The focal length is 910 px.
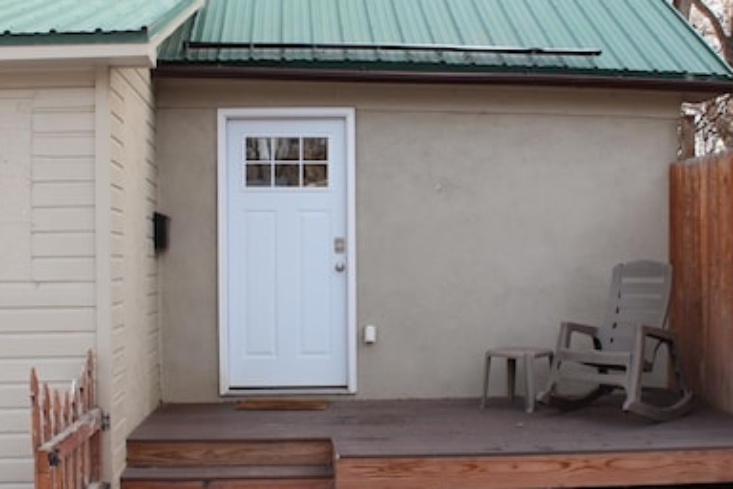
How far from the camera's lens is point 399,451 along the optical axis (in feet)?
16.5

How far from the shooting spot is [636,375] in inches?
223

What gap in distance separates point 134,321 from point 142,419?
689 mm

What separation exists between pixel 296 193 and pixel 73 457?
2.83 m

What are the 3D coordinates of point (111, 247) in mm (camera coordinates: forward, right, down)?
(4909, -1378, 15)

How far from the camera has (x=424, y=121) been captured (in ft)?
21.9

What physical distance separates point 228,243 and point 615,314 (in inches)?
110

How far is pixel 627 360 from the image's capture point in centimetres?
580

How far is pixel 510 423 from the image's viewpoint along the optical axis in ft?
19.1

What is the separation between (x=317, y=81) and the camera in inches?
251

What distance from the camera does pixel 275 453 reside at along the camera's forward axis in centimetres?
533

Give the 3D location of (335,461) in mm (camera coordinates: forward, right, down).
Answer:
(5002, -174, 1191)

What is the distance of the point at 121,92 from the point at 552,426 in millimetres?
3292

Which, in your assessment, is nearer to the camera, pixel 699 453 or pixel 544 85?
pixel 699 453

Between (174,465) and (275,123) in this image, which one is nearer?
(174,465)

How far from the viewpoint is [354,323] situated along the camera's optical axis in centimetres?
661

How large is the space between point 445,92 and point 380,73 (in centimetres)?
55

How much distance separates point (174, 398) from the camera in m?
6.55

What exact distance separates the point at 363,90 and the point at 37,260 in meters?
2.71

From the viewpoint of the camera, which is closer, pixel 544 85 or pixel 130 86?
pixel 130 86

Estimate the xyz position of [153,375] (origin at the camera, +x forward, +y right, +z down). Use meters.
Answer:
(6.31, -1.48, 0.91)
